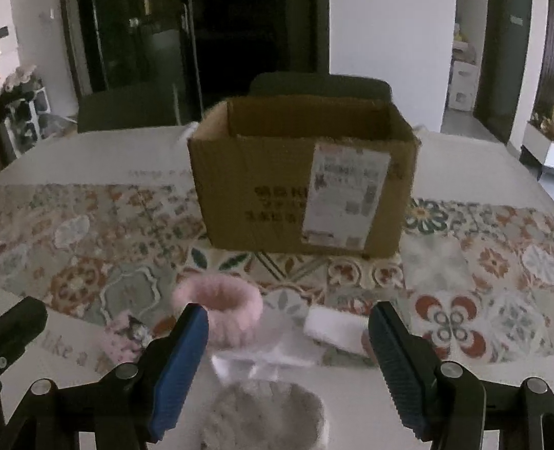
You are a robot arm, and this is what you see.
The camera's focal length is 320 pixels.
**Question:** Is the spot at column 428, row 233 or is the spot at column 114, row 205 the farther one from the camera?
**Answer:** The spot at column 114, row 205

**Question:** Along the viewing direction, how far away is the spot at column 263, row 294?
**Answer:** About 0.341 meters

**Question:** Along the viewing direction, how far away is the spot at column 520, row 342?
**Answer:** About 0.251 meters

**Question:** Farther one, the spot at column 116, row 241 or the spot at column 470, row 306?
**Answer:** The spot at column 116, row 241

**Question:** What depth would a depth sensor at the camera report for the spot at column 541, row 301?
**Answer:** About 0.286 meters

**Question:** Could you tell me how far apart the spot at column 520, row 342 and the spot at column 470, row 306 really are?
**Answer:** About 0.078 meters

